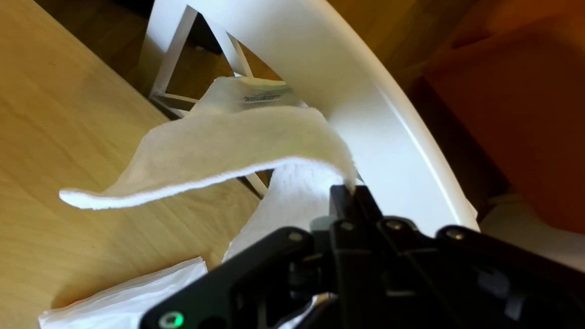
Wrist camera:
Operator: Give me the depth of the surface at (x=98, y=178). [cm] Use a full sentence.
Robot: In this image, the depth of the surface at (x=98, y=178) is roughly 38.3 centimeters.
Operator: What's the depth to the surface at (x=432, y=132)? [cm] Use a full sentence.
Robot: Seen from the camera, the surface at (x=432, y=132) lies at a depth of 143.2 centimeters.
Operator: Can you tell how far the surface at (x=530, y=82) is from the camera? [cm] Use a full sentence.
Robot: The surface at (x=530, y=82) lies at roughly 83.1 centimeters from the camera.
